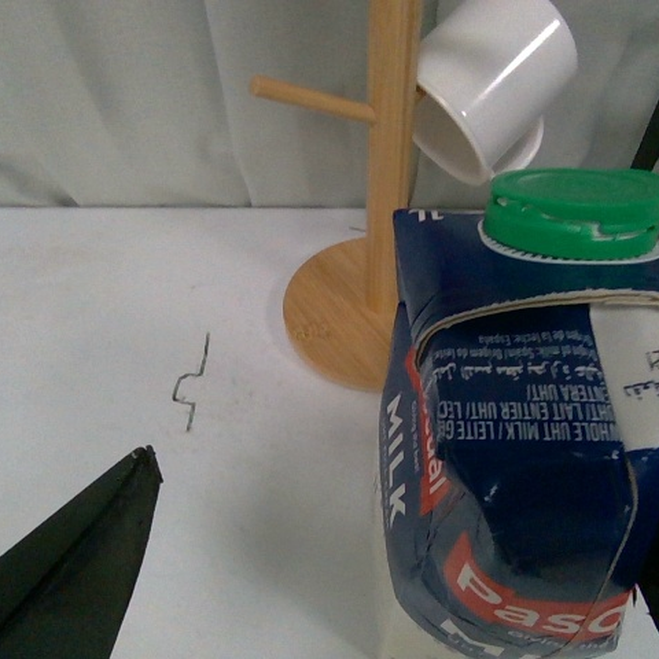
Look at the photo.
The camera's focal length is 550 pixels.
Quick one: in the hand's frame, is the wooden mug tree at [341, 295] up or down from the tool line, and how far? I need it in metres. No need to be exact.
Down: 0.08 metres.
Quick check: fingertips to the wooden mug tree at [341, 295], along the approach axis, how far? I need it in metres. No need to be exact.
0.24 metres.
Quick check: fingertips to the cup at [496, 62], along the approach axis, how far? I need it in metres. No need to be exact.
0.19 metres.
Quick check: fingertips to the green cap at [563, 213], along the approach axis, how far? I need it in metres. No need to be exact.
0.01 metres.
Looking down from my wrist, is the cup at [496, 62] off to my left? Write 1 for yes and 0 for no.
0
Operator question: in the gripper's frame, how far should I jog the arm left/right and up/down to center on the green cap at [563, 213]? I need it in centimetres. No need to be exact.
Right: 3 centimetres and up: 4 centimetres.
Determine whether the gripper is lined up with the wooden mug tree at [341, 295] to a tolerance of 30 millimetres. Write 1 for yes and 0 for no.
0
